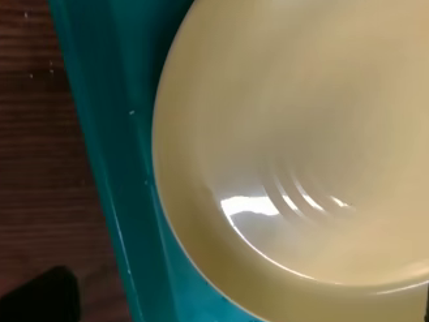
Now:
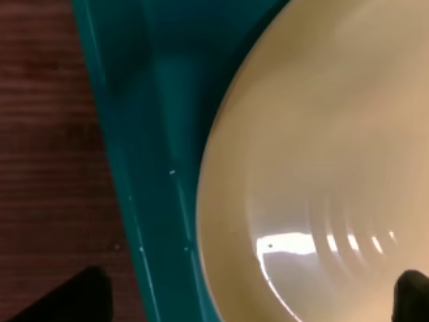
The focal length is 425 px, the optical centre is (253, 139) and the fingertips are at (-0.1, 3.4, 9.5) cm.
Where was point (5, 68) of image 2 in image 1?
out of view
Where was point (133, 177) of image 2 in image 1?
[96, 115]
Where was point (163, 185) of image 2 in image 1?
[124, 124]
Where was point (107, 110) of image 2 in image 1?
[71, 53]
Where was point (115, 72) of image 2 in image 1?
[77, 18]
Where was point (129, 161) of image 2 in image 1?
[92, 100]
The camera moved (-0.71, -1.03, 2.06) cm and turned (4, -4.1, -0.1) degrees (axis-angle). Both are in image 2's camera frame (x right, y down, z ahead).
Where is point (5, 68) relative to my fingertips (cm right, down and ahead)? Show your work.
In image 1: out of view, so can't triangulate
Estimated depth ≈ 13.4 cm
Right of the camera = (x - centre x) * depth / focal length = (5 - 253) * 13.4 / 425 = -7.8 cm
Down from the camera = (y - centre y) * depth / focal length = (68 - 139) * 13.4 / 425 = -2.2 cm
Offset = (right, down, depth) - fingertips = (-7.8, -2.2, 13.4) - (-0.1, 3.4, 9.5) = (-7.7, -5.6, 3.9) cm
If I closed now, would that point be between the fingertips? no
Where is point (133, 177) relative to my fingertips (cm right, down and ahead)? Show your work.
In image 1: (96, 115)
Lens distortion: small
With the camera's turn undone = (96, 115) rotated by (-4, 4.1, 0.1) degrees = (130, 145)
Shift in y = 145 - 177 = -32 px
Pixels from centre = 145 - 139 = 6 px
Depth = (focal length * move down - pixels from centre * move ahead) / shift = (425 * (-1.03) - 6 * 2.06) / (-32) = (-437.75 - 12.36) / (-32) = -450.11 / (-32) = 14.1 cm
Right of the camera = (x - centre x) * depth / focal length = (133 - 253) * 14.1 / 425 = -4.0 cm
Down from the camera = (y - centre y) * depth / focal length = (177 - 139) * 14.1 / 425 = 1.3 cm
Offset = (right, down, depth) - fingertips = (-4.0, 1.3, 14.1) - (-0.1, 3.4, 9.5) = (-3.9, -2.1, 4.6) cm
If I closed now, would that point be between the fingertips? no
